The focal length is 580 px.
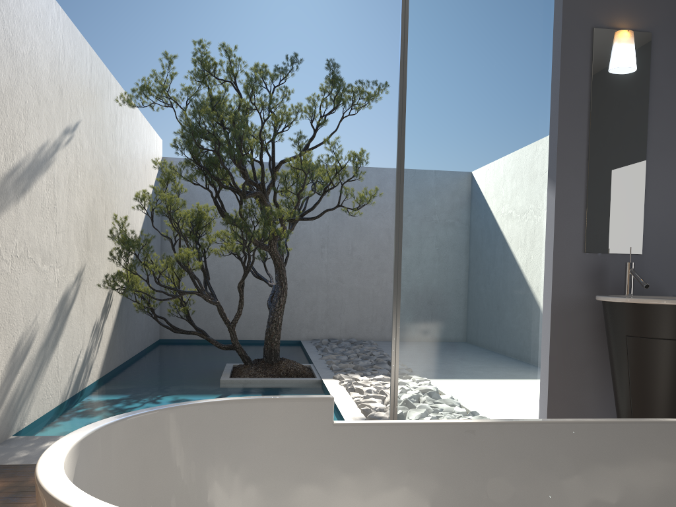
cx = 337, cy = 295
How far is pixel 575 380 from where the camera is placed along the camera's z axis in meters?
3.38

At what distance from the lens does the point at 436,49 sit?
3.32 meters

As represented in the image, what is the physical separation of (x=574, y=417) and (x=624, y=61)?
2040 millimetres

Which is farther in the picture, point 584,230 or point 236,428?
point 584,230

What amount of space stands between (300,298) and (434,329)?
19.3 feet

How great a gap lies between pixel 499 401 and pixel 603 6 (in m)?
2.34

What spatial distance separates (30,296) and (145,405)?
52.2 inches

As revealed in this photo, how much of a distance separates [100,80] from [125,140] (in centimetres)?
107

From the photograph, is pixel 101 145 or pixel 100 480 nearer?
pixel 100 480

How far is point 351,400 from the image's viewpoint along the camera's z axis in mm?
4905

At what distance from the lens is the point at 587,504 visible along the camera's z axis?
5.59 ft

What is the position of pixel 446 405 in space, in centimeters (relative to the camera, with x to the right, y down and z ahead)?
(63, 64, 341)

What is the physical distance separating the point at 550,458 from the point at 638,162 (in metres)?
2.36

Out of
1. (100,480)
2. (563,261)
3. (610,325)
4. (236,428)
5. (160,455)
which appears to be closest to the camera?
(100,480)

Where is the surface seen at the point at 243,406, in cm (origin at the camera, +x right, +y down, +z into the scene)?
(-25, 30, 157)

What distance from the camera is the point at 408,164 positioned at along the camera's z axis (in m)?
3.32

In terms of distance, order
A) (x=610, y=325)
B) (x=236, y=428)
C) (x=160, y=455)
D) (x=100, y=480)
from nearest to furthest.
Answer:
1. (x=100, y=480)
2. (x=160, y=455)
3. (x=236, y=428)
4. (x=610, y=325)

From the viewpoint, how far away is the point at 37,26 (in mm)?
3921

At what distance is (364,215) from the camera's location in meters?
9.22

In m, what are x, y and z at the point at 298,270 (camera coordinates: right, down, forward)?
(-0.61, -0.39, 9.12)

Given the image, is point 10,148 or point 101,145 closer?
point 10,148

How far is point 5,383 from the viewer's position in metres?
3.54

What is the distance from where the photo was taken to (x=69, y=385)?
4728mm
